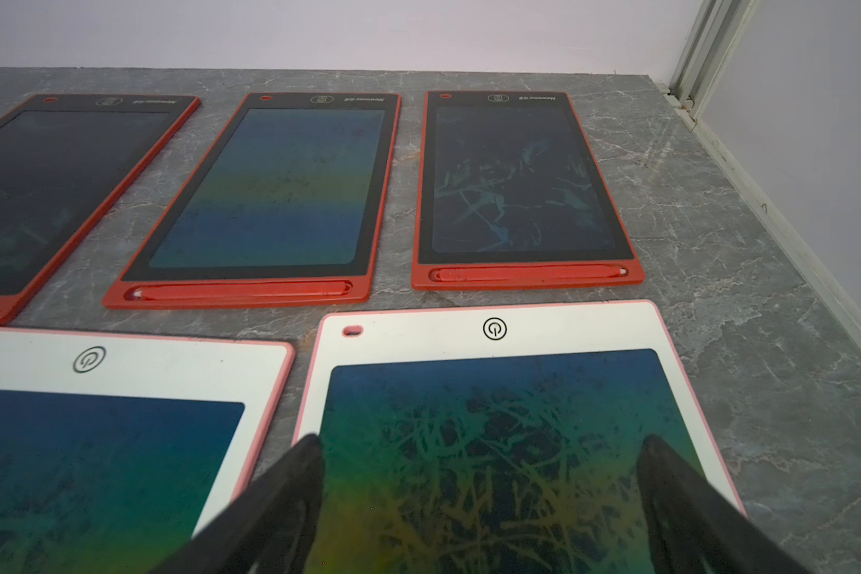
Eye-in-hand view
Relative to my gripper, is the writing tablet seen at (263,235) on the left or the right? Left, judging by the image.
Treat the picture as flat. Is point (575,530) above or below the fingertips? Point (575,530) appears below the fingertips in the picture.
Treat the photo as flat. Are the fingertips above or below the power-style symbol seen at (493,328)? In the photo, the fingertips are below the power-style symbol seen at (493,328).
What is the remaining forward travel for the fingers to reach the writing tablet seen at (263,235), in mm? The writing tablet seen at (263,235): 150 millimeters.
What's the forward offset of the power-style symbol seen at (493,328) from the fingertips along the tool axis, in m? 0.096 meters.
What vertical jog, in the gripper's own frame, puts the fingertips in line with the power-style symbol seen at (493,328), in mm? The gripper should go 33 millimeters down.
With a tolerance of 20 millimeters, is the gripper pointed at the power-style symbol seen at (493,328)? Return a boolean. False
